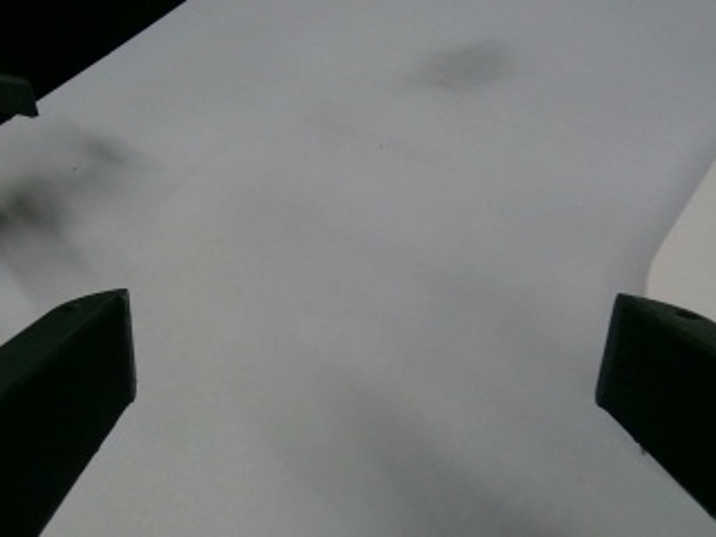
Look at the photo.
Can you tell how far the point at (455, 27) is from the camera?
It's about 35.3 centimeters away.
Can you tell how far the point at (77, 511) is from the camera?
It's about 19.9 centimeters away.
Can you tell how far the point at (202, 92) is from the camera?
It's about 40.5 centimeters away.
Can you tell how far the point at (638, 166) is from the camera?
It's about 23.4 centimeters away.
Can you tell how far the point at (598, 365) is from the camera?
It's about 18.4 centimeters away.
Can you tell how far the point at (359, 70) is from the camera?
It's about 35.5 centimeters away.
